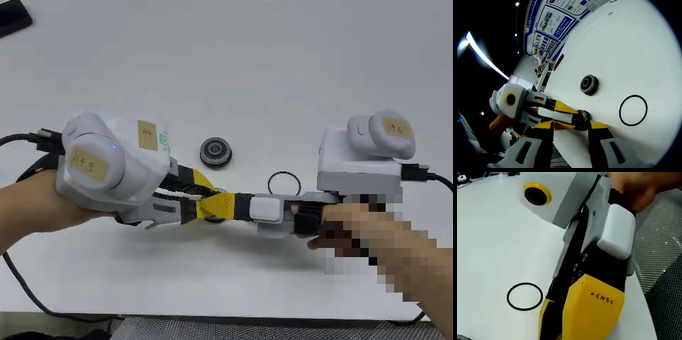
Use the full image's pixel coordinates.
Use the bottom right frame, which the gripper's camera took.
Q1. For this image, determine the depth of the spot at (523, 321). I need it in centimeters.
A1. 16.0

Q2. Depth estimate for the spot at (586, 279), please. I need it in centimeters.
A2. 8.8

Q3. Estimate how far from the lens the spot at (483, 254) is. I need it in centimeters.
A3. 25.4

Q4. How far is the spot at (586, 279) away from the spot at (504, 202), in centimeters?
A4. 52.0

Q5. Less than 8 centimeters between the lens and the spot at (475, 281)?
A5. no

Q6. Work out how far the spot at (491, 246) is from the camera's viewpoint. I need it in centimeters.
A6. 27.8

